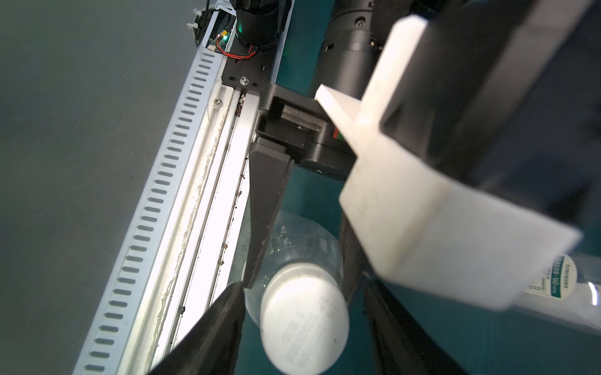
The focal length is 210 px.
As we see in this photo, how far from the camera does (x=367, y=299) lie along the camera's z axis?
0.322ft

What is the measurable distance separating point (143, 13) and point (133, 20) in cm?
2.0

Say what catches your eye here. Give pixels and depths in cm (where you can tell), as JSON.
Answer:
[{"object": "round clear bottle", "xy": [293, 247]}, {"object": "cap", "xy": [303, 317], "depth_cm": 8.5}]

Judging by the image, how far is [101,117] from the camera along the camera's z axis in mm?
286

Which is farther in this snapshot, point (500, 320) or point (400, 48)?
point (500, 320)

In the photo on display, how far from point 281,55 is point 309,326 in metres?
0.37

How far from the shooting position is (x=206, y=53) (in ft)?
1.11

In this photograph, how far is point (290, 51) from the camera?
36.7 centimetres

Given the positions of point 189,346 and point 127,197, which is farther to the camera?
point 127,197

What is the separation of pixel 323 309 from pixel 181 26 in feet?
1.42

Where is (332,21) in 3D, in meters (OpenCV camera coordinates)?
(0.020, -0.089, 0.130)

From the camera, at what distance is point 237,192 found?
291 mm

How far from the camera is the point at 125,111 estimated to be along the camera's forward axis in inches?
11.53

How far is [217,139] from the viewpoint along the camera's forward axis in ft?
1.00

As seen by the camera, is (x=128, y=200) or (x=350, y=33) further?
(x=128, y=200)

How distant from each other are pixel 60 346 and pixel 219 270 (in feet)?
0.53

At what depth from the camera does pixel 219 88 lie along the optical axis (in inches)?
12.84

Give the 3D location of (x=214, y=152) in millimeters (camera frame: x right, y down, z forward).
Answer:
(-122, -32, 300)
